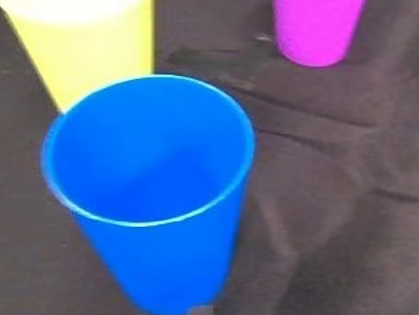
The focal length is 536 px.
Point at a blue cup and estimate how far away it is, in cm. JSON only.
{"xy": [155, 196], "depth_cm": 22.4}
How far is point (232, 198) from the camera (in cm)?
16.0
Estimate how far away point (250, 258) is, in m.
0.23
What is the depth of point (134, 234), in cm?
14.7
